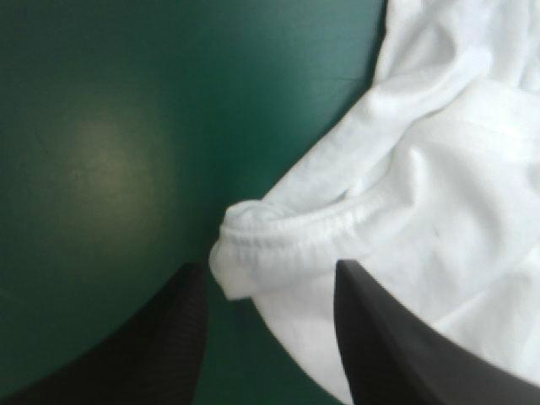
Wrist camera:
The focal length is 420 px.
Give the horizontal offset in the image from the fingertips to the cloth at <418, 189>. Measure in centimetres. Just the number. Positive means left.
-5.7
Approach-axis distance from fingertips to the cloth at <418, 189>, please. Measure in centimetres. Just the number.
4.7
